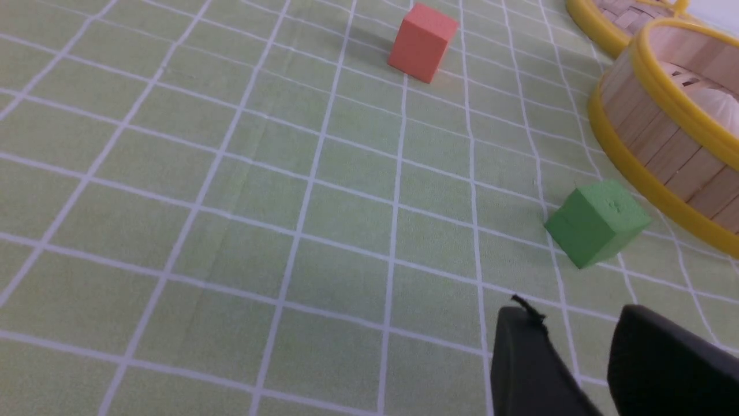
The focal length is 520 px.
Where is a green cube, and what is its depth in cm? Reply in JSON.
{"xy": [598, 223], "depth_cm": 28.4}
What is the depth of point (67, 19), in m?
0.302
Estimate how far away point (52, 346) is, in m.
0.184
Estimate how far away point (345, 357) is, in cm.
21.7
